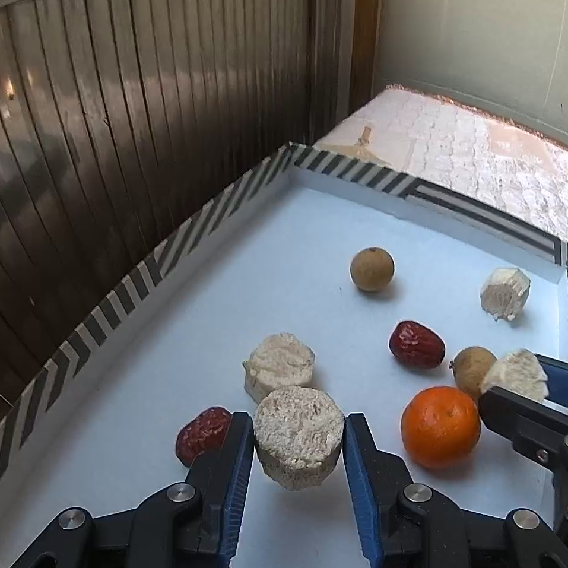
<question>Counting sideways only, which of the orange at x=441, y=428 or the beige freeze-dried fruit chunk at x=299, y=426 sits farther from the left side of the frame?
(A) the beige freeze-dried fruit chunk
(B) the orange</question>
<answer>(B) the orange</answer>
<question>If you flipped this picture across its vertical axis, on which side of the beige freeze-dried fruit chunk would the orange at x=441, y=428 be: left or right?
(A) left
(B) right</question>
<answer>(A) left</answer>
